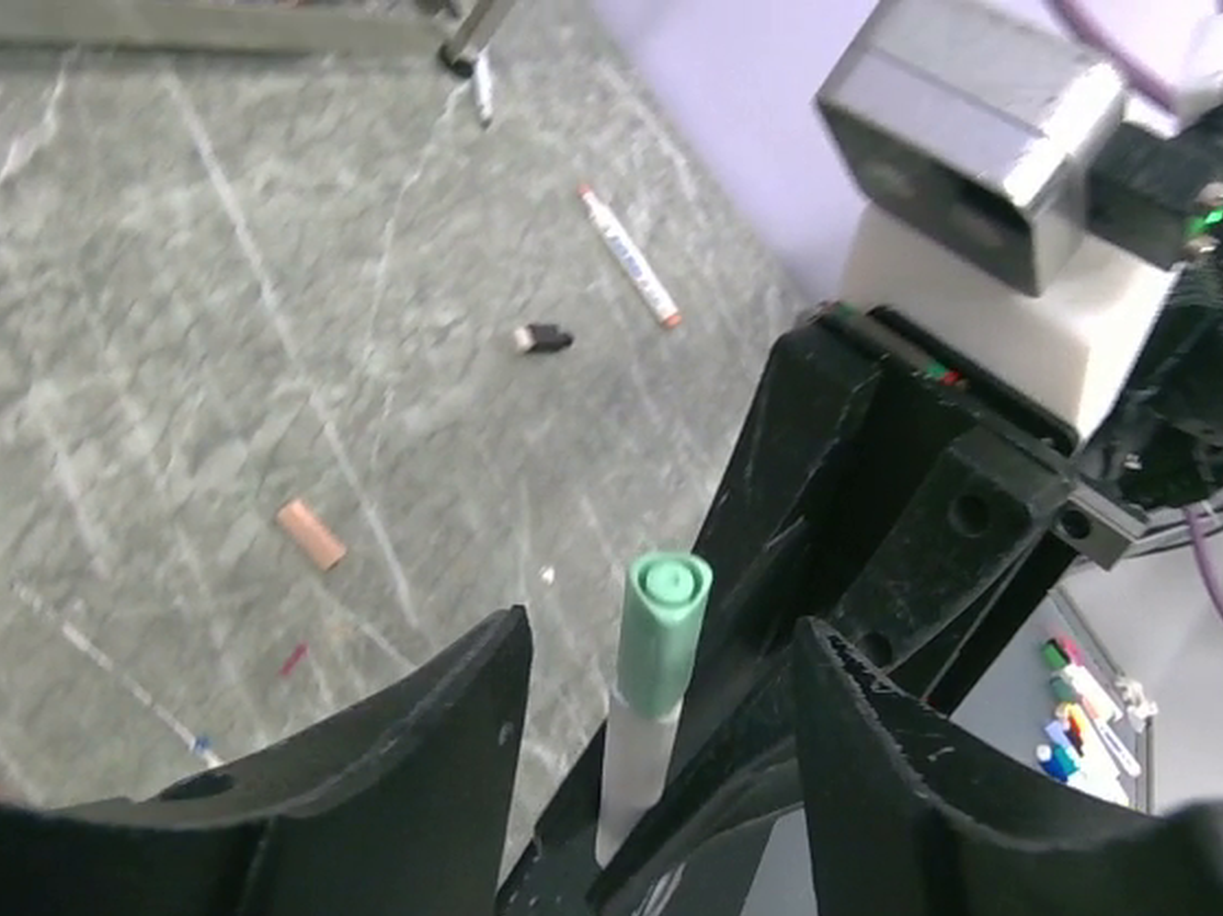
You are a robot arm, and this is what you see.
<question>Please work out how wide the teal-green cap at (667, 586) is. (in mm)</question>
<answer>12 mm</answer>
